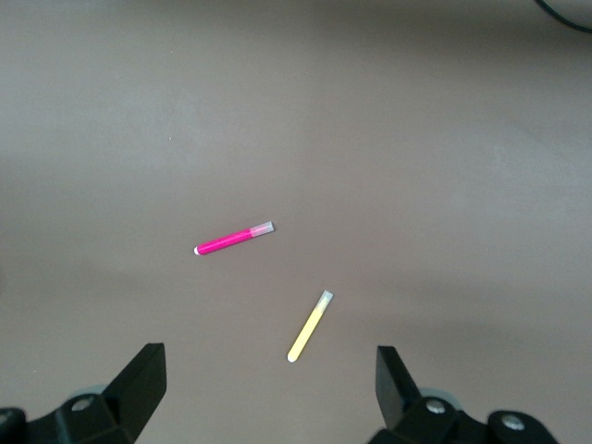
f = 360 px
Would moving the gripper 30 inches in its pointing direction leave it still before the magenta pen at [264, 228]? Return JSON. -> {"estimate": false}
